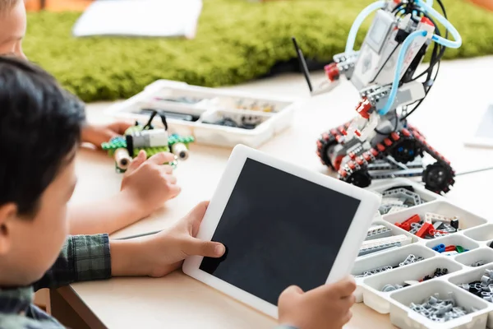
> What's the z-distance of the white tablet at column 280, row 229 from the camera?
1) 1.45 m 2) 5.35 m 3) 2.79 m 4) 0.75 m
1
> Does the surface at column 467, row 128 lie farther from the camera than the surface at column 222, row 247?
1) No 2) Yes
2
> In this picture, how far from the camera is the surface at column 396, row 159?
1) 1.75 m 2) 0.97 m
1
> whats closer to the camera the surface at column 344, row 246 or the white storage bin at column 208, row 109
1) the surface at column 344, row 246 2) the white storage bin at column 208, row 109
1
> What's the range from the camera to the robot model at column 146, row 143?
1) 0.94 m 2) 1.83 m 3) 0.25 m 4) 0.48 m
2
